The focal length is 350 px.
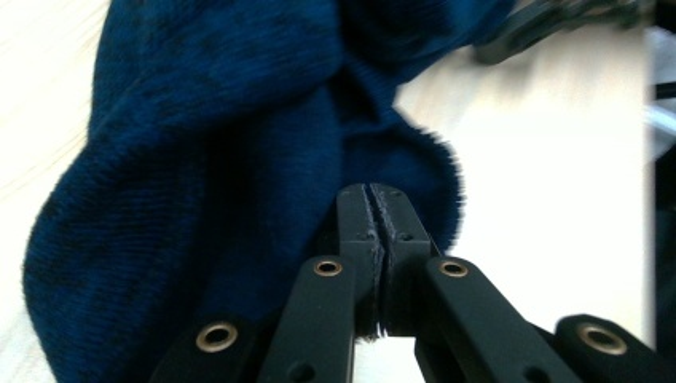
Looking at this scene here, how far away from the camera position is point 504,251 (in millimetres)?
158

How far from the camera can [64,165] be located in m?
0.138

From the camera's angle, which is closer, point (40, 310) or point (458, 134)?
point (40, 310)

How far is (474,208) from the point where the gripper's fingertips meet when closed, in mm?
75

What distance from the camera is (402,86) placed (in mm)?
186

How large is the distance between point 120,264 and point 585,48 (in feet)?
0.936

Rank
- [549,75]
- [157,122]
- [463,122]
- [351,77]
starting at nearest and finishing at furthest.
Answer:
[157,122], [351,77], [463,122], [549,75]

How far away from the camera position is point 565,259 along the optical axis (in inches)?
6.37

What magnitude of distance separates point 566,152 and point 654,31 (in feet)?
0.505

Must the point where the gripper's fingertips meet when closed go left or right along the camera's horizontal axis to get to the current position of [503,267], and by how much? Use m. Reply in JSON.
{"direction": "right", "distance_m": 0.064}

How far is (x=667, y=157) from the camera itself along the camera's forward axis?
0.373 metres

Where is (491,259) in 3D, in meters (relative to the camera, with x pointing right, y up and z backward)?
(0.070, -0.031, -0.155)

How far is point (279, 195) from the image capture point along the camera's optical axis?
92mm

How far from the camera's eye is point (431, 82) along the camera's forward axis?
0.191 m

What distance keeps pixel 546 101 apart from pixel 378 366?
0.576 ft

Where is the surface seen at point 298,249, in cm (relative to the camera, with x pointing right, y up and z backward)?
(-1.0, -1.6, -9.5)

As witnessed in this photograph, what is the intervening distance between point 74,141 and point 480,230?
181mm

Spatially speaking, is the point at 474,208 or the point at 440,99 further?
the point at 440,99

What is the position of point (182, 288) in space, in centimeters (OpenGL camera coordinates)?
(-4.1, -2.6, -9.1)

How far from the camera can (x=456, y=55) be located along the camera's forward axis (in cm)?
20.3

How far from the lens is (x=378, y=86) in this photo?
0.134m

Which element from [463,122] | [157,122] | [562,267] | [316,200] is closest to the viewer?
[157,122]

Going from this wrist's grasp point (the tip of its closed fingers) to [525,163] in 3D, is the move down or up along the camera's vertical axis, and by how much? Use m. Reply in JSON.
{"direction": "up", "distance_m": 0.021}

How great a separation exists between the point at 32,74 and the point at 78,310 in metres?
0.127

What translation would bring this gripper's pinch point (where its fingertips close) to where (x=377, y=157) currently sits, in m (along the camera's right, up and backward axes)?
(0.006, 0.020, -0.027)

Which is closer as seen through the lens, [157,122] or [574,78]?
[157,122]

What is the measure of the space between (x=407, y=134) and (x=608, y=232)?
0.123m
